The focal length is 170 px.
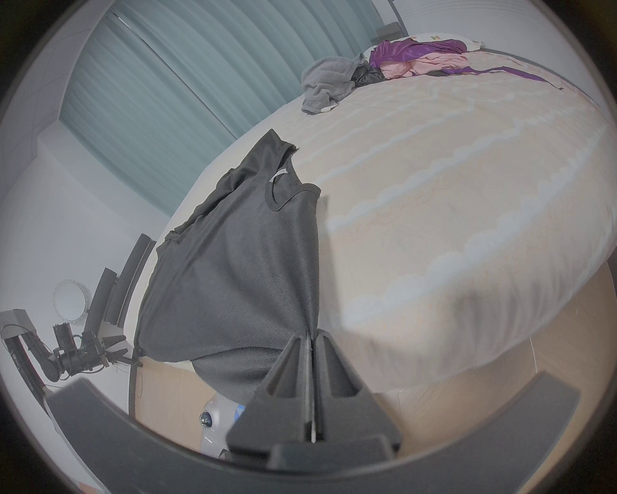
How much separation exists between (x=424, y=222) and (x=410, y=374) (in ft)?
0.318

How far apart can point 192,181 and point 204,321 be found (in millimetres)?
2208

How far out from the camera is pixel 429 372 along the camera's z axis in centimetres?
6.6

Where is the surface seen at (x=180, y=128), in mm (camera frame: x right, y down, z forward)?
(-1281, -1184, 1180)

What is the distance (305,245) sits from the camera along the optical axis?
0.125 meters

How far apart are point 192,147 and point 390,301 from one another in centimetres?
210.3

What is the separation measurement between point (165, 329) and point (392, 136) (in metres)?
0.420

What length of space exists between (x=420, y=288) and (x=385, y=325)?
0.029m

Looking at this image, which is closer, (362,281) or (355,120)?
(362,281)

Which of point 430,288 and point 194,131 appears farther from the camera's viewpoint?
point 194,131

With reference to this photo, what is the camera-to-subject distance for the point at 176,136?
1236 mm

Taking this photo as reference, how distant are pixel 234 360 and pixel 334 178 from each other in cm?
20.7

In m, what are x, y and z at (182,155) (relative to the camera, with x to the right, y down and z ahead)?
(-1.383, -1.001, 1.422)

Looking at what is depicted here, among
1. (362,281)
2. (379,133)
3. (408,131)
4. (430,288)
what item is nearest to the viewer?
(430,288)

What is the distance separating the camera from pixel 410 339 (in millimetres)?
76

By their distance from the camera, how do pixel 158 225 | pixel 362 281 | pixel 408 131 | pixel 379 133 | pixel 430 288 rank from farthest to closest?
pixel 158 225 → pixel 379 133 → pixel 408 131 → pixel 362 281 → pixel 430 288

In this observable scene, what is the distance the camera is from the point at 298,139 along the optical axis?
1.018 ft

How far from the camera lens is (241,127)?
4.272ft

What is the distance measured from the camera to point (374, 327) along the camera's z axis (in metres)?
0.088

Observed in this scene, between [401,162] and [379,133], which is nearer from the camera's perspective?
[401,162]

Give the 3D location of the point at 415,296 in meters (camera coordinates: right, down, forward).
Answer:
(0.062, 0.029, 0.084)

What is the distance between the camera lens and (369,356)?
0.084 m

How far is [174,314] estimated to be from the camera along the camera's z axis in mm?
201
